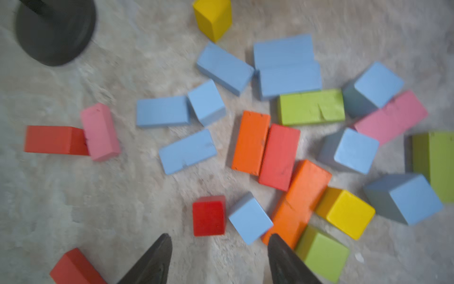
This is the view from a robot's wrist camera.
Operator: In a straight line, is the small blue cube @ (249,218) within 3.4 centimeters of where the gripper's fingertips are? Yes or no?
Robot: no
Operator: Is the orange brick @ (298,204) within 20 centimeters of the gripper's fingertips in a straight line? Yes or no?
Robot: yes
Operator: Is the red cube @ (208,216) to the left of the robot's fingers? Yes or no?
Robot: yes
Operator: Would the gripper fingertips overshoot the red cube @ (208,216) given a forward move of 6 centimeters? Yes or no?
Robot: yes
